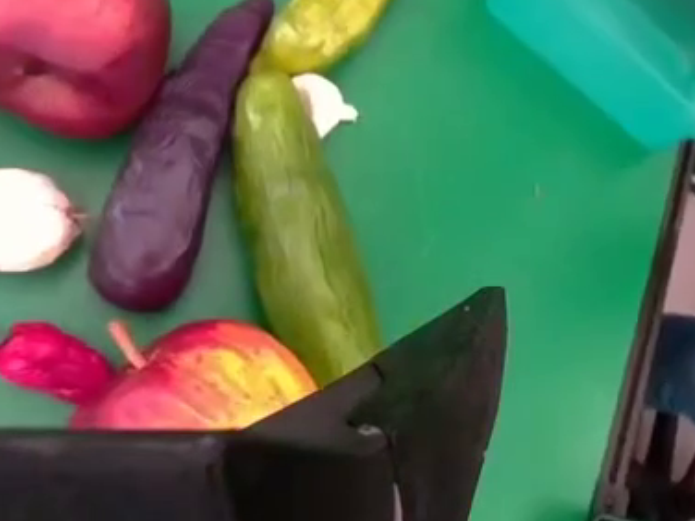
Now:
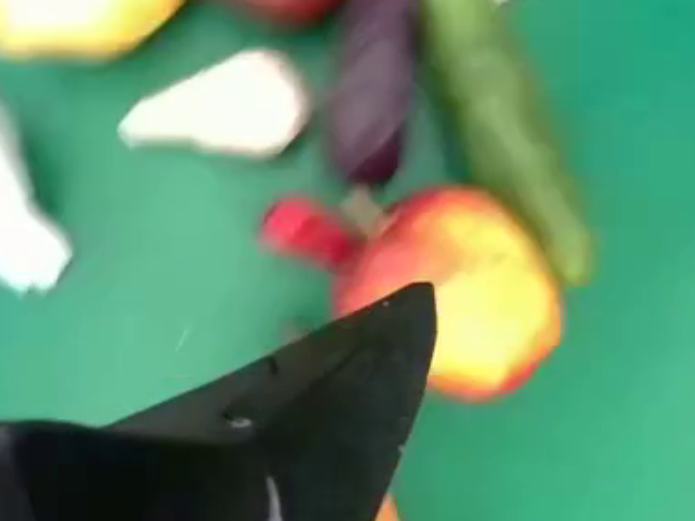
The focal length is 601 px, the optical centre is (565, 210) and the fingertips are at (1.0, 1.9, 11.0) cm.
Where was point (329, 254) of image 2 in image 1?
[73, 387]
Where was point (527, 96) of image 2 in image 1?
[332, 230]
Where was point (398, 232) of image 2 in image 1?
[159, 368]
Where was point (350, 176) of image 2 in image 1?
[115, 303]
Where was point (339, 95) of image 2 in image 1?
[113, 219]
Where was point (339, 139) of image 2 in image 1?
[106, 265]
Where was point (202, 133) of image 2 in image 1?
out of view
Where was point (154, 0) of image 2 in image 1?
out of view
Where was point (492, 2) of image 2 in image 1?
[312, 133]
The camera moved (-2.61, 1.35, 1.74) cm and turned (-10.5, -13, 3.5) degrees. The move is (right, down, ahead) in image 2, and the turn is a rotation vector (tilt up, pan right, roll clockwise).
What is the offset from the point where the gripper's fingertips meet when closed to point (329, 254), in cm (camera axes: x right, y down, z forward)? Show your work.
Same point in image 1: (73, 387)
Lens distortion: too large to triangulate
Estimated depth ≈ 25.3 cm
Right of the camera = (x − centre x) × depth / focal length = (329 − 565) × 25.3 / 601 = -9.9 cm
Down from the camera = (y − centre y) × depth / focal length = (254 − 210) × 25.3 / 601 = 1.9 cm
Offset = (right, down, depth) − fingertips = (-9.9, 1.9, 25.3) − (1.0, 1.9, 11.0) = (-10.9, 0.0, 14.3) cm
Between the fingers? no
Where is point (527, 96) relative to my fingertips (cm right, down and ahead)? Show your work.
Same point in image 1: (332, 230)
Lens distortion: small
Corrected for the turn = (332, 230) rotated by (10.5, 13, -3.5) degrees = (476, 130)
Disparity in x = 476 − 527 = -51 px
Pixels from centre = 476 − 565 = -89 px
Depth = (focal length × move right − pixels from centre × move ahead) / disparity = (601 × (-2.61) − (-89) × 1.74) / (-51) = (-1568.61 − (-154.86)) / (-51) = -1413.75 / (-51) = 27.7 cm
Right of the camera = (x − centre x) × depth / focal length = (527 − 565) × 27.7 / 601 = -1.8 cm
Down from the camera = (y − centre y) × depth / focal length = (96 − 210) × 27.7 / 601 = -5.3 cm
Offset = (right, down, depth) − fingertips = (-1.8, -5.3, 27.7) − (1.0, 1.9, 11.0) = (-2.8, -7.2, 16.7) cm
Between the fingers? no
